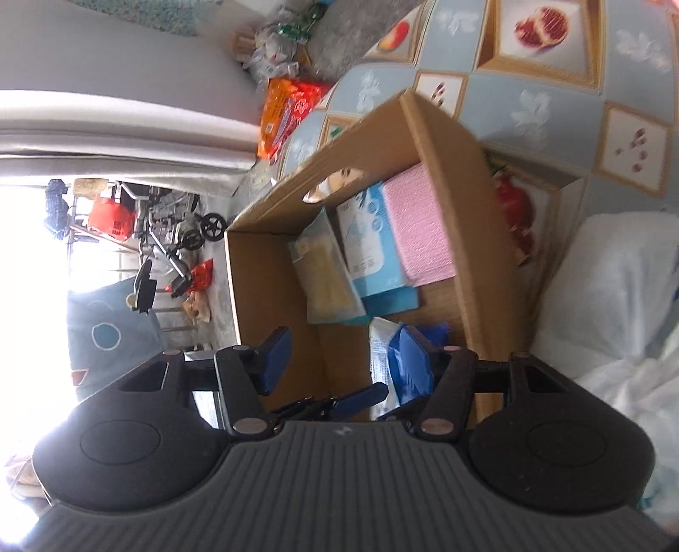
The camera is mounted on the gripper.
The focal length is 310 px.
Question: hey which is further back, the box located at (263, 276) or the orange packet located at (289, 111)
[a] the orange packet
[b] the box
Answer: a

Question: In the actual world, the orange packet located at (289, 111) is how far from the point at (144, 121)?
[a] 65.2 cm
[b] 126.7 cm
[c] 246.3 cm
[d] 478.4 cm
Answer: a

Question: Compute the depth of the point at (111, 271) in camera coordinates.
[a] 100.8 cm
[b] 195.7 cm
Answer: b

